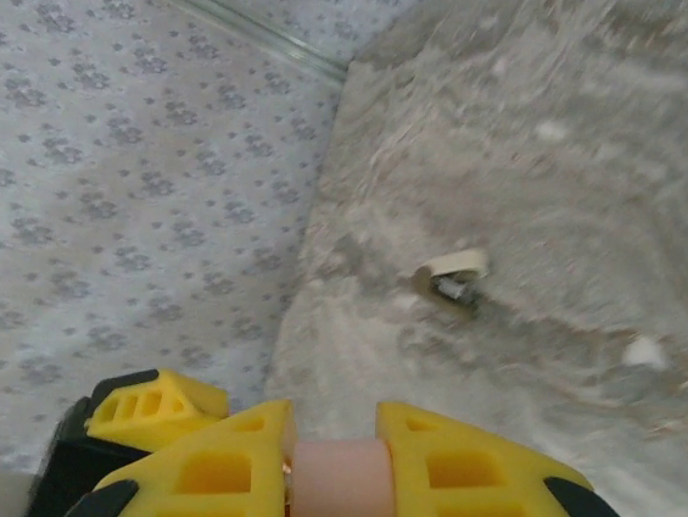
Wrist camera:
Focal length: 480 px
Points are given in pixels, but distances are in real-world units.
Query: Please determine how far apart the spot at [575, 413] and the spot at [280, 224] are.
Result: 57.8 cm
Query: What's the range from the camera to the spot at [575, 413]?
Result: 28.2 cm
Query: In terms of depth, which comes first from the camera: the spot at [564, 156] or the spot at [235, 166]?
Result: the spot at [564, 156]
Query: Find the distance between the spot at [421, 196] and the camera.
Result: 48.7 cm
